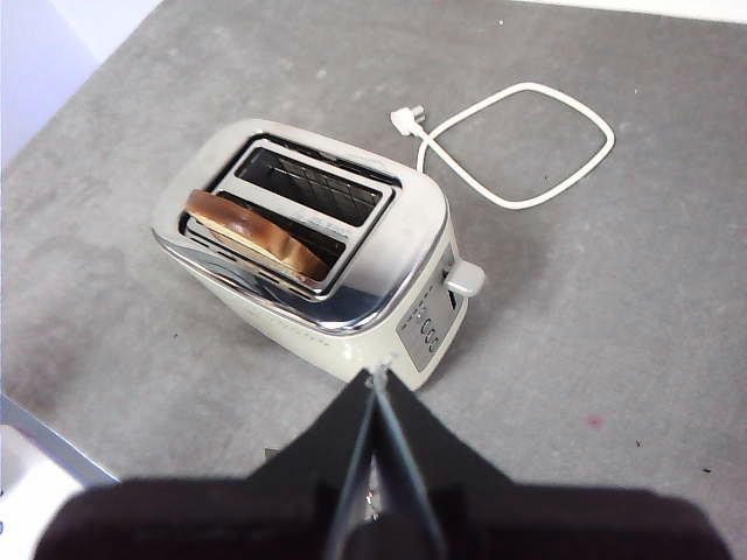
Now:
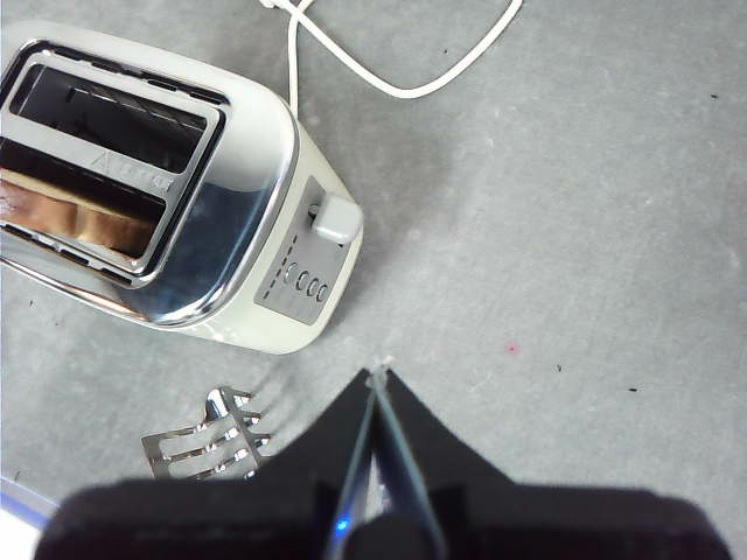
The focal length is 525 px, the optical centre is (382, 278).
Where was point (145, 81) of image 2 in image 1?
[336, 165]
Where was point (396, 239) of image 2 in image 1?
[493, 317]
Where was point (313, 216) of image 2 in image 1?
[445, 274]
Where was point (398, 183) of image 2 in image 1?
[498, 272]
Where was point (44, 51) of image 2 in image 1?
[264, 139]
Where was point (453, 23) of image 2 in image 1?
[553, 157]
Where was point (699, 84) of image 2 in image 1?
out of view
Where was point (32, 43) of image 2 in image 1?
[259, 133]
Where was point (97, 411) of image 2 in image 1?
[216, 432]
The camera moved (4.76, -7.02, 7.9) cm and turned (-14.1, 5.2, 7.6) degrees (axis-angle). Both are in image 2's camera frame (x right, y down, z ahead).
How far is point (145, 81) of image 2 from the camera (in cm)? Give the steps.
Match in image 1: (336, 165)
Lens distortion: small
With the camera's turn undone = (336, 165) rotated by (14.1, -5.2, -7.6) degrees = (256, 28)
Shift in x = 256 - 145 = 111 px
Pixels from centre = 256 - 382 = -126 px
Depth = (focal length × move right - pixels from centre × move ahead) / shift = (525 × 4.76 - (-126) × 7.9) / 111 = (2499 - (-995.4)) / 111 = 3494.4 / 111 = 31.5 cm
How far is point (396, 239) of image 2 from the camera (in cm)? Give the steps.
Match in image 1: (493, 317)
Lens distortion: small
With the camera's turn undone = (493, 317) rotated by (14.1, -5.2, -7.6) degrees = (441, 176)
Shift in y = 176 - 239 = -63 px
Pixels from centre = 176 - 278 = -102 px
Depth = (focal length × move down - pixels from centre × move ahead) / shift = (525 × (-7.02) - (-102) × 7.9) / (-63) = (-3685.5 - (-805.8)) / (-63) = -2879.7 / (-63) = 45.7 cm
